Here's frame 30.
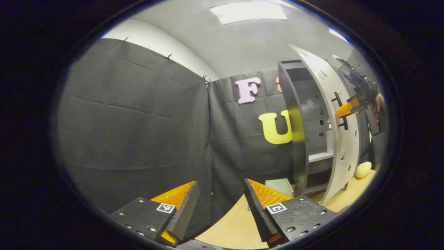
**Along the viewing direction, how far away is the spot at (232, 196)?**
112.3 cm

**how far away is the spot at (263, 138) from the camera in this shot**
107.3 cm

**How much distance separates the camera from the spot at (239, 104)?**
124.1 cm

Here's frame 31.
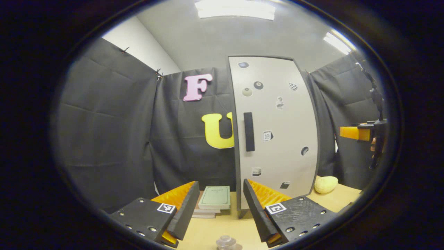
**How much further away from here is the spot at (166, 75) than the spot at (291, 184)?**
73.5 cm

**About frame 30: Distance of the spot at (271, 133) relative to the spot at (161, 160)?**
106.9 cm

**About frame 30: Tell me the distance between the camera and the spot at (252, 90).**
120.6 cm

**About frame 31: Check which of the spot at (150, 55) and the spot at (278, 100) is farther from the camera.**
The spot at (150, 55)

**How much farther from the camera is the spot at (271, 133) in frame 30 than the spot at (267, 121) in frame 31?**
62.0 cm

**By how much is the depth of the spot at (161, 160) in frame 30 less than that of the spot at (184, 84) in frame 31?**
28.3 cm

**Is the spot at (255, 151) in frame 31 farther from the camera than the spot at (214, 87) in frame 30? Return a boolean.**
False

